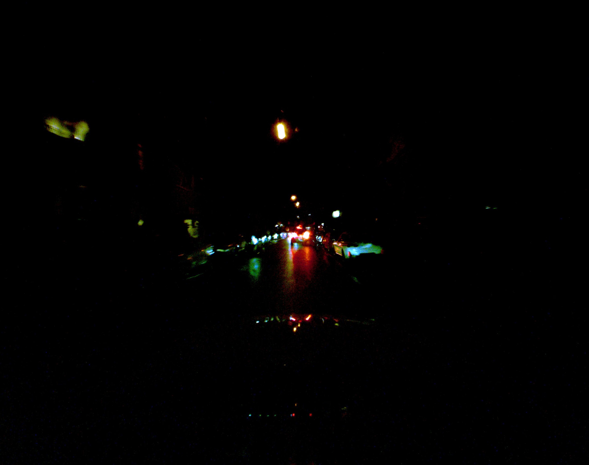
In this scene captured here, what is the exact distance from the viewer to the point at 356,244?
33.1 feet

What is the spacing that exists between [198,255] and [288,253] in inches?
277

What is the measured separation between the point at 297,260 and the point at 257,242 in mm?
4786

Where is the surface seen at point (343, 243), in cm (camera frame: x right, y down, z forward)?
(220, 61, 1092)

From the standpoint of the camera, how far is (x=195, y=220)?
19308mm

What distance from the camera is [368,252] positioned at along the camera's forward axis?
32.7 ft

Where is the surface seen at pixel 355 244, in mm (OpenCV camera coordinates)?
(2583, 585, 10080)

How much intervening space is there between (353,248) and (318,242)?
34.8 ft

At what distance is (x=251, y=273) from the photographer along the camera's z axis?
8.61 m

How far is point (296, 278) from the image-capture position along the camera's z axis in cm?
746

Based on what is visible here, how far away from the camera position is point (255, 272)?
896 cm

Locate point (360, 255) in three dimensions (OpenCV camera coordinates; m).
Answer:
(2.82, 1.09, 10.05)

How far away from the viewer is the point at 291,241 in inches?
910

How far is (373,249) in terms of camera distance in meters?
10.0

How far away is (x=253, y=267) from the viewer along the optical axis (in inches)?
394
